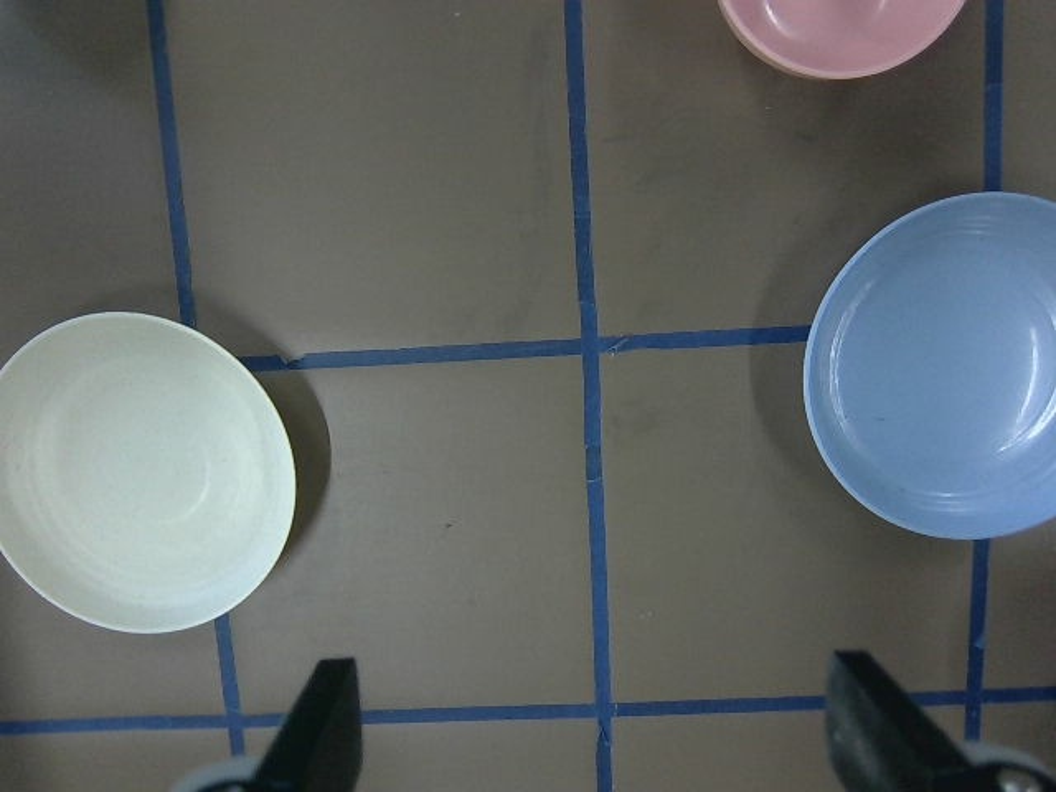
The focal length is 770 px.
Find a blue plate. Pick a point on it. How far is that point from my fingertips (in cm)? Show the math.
Where the fingertips would meet: pixel (587, 672), depth ~ 16.0 cm
Blue plate: pixel (929, 367), depth ~ 45.9 cm
Forward = object depth - fingertip depth = 45.9 - 16.0 = 29.9 cm
Right of the fingertips ~ 22.7 cm
Down from the fingertips ~ -7.5 cm
Distance = sqrt(forward**2 + right**2 + down**2) = sqrt(29.9**2 + 22.7**2 + (-7.5)**2) = 38.3 cm
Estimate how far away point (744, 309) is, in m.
0.46
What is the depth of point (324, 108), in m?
0.45
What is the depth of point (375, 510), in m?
0.49
